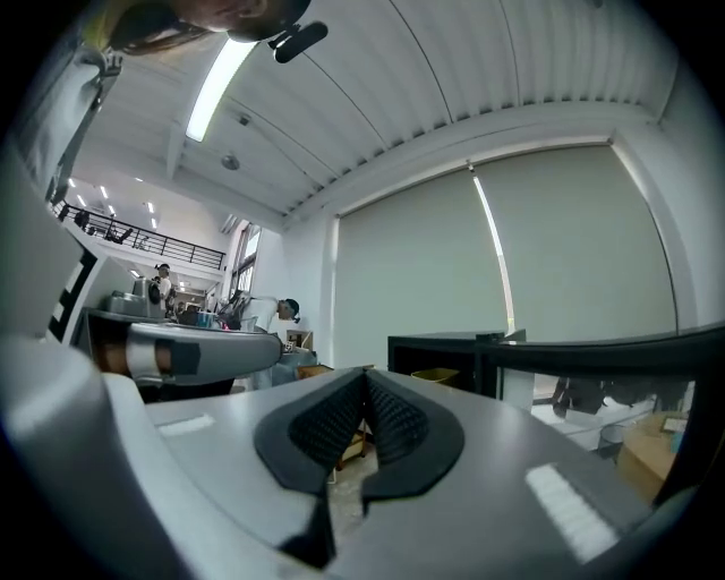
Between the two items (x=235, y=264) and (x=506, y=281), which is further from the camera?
(x=235, y=264)

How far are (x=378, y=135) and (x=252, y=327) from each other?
2.268 metres

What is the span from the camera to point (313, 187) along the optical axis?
84.31 inches

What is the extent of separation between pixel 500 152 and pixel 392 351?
1.979 m

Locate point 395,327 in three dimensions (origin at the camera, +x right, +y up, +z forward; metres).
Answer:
(0.297, -0.386, 1.553)

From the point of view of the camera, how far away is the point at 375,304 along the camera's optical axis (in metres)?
1.723

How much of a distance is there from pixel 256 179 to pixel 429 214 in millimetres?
2247

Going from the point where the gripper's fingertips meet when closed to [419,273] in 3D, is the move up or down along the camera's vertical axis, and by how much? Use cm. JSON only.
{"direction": "up", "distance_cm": 17.1}

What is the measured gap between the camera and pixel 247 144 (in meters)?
1.341

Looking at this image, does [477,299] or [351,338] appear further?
[351,338]

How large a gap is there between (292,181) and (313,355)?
2.199 meters

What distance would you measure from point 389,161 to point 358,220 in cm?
77.6

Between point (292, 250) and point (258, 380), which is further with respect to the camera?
point (292, 250)

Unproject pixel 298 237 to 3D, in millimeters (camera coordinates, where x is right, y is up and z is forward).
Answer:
(-1000, 754, 2465)

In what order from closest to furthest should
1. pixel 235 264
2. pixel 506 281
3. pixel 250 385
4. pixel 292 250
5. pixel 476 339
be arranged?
pixel 476 339 < pixel 506 281 < pixel 250 385 < pixel 292 250 < pixel 235 264

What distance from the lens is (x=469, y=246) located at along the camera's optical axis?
1.282 m

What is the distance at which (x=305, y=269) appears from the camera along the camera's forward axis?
219.1 centimetres

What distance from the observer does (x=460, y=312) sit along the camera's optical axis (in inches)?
49.30

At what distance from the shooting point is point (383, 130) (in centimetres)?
136.4

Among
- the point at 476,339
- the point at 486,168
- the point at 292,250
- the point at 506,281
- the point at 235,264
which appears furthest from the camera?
the point at 235,264

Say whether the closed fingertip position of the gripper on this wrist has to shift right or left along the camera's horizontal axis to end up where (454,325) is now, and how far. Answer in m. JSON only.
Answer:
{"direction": "right", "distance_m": 0.735}

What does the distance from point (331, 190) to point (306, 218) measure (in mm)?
639

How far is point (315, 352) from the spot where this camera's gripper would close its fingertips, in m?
1.840

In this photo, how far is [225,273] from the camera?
5.466m

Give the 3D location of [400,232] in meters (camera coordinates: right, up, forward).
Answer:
(0.374, 0.553, 1.692)

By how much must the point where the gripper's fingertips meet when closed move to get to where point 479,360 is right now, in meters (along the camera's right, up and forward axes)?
(0.234, -0.093, 0.176)

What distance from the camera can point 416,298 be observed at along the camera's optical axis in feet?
4.883
